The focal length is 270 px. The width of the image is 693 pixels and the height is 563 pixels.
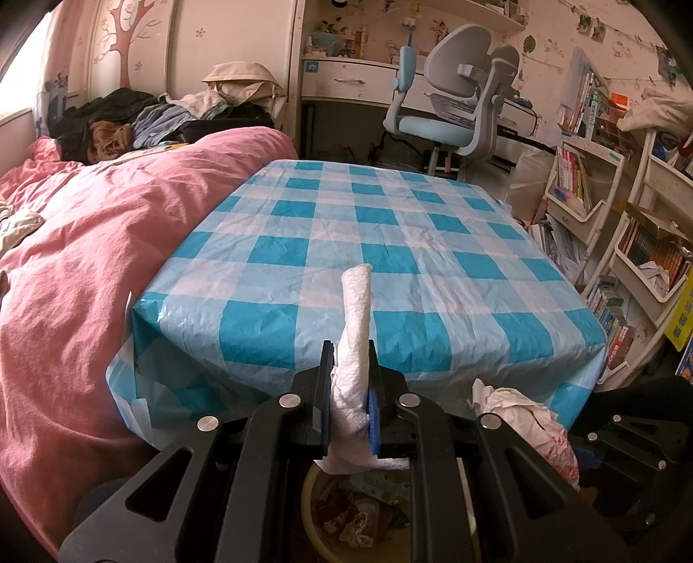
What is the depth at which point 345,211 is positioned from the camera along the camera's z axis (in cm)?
35.4

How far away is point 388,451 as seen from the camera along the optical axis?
0.207ft

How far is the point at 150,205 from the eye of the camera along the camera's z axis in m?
0.24

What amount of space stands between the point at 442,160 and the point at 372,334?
1654 mm

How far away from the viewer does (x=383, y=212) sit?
1.208 feet

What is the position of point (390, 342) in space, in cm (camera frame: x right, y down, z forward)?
(3.1, 4.2, 18.0)

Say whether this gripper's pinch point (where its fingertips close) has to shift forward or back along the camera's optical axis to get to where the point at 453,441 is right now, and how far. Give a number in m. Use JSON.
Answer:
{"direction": "back", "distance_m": 0.072}

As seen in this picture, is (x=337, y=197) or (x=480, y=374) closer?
(x=480, y=374)

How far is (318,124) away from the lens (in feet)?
4.74

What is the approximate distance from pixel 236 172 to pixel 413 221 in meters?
0.32

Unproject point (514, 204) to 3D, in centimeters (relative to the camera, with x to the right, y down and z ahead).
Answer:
(65.7, -30.0, 85.2)

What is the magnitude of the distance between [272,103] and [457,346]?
1.08 m

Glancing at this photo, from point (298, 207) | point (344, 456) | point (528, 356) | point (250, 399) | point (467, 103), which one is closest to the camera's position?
point (344, 456)

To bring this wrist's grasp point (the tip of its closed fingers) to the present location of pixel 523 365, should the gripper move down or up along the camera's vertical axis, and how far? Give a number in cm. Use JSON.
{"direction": "down", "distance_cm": 3.5}

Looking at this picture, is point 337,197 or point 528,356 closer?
point 528,356

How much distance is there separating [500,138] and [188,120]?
123.5cm

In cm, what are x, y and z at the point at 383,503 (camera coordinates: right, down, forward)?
(6.7, 38.1, 33.8)

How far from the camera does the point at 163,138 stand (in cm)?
63.0

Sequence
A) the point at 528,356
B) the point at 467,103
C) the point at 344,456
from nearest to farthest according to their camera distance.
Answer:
the point at 344,456, the point at 528,356, the point at 467,103

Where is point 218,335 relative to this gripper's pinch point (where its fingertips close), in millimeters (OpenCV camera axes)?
(-89, 4, 42)

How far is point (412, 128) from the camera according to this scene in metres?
0.80

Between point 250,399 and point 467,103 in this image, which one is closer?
point 250,399

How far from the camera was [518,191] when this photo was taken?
0.81 meters

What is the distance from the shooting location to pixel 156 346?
0.586 feet

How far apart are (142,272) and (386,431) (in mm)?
241

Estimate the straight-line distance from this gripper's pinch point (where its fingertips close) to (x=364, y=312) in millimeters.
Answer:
42

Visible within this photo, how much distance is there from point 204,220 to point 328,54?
1196 mm
